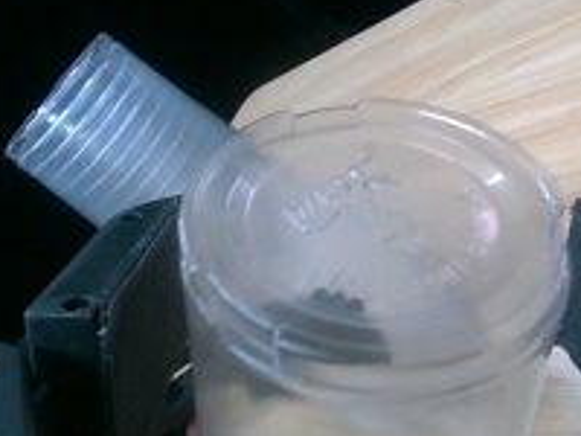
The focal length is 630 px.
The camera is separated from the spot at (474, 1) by forty-six centimetres.
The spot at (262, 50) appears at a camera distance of one hundred fifty-six centimetres.
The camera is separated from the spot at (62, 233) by one hundred twenty-seven centimetres.
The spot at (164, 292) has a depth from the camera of nine centimetres.
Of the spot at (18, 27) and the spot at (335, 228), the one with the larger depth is the spot at (18, 27).
